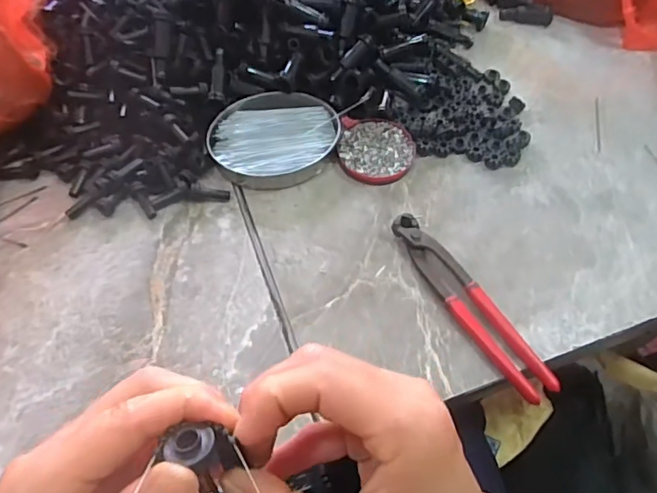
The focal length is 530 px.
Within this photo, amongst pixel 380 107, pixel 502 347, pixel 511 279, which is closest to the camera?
pixel 502 347

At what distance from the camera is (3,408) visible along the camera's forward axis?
16.82 inches

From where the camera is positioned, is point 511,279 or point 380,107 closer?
point 511,279

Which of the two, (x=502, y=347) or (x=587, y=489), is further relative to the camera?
(x=587, y=489)

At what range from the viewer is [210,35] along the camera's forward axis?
0.57m

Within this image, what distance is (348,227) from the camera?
1.718 ft

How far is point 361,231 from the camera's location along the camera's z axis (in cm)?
52.2

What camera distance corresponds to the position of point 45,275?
489 millimetres

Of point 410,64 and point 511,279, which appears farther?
point 410,64

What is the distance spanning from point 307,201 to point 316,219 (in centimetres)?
2.4

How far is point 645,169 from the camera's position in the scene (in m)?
0.57

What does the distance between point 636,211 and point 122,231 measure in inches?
20.19

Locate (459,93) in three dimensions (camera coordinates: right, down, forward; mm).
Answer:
(150, -174, 604)

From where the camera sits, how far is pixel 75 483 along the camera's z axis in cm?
18.8

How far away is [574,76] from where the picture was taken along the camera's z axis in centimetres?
64.3

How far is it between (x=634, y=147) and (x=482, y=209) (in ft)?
0.66

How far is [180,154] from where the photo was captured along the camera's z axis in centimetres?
53.8

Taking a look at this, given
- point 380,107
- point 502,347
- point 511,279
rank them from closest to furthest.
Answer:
point 502,347, point 511,279, point 380,107

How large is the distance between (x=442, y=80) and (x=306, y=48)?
0.16 meters

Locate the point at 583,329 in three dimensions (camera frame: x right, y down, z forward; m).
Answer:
(0.227, 0.074, 0.471)

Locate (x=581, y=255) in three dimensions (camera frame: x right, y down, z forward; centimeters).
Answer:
(24.6, 0.8, 51.5)

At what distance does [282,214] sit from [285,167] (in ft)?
0.17

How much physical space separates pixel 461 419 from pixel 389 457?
0.46m
